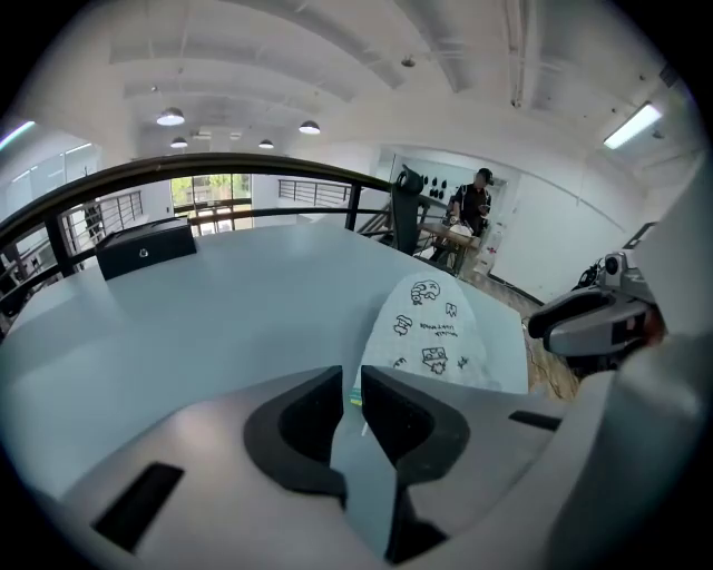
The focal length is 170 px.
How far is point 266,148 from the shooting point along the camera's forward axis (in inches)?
192.64

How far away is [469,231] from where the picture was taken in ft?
5.429

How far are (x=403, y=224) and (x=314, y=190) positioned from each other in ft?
17.653

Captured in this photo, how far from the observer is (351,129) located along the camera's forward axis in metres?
3.864

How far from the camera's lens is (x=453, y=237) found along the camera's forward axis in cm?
152.7

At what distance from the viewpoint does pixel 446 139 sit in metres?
2.706

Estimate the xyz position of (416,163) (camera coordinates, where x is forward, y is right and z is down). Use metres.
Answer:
(4.230, 1.814, -3.624)

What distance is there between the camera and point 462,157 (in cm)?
314.9

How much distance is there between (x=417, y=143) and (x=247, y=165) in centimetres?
429.5

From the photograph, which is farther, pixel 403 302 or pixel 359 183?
pixel 359 183

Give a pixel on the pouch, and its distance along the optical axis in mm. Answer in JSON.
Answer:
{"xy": [438, 328], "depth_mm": 183}

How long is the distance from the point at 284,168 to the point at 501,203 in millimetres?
4666

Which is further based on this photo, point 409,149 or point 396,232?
point 409,149

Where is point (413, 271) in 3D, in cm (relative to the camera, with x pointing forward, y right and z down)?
(46.5, 16.7, -3.9)

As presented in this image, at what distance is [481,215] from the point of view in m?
1.853

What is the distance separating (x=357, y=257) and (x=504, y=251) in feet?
12.746

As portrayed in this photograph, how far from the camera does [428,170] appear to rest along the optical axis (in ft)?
13.601
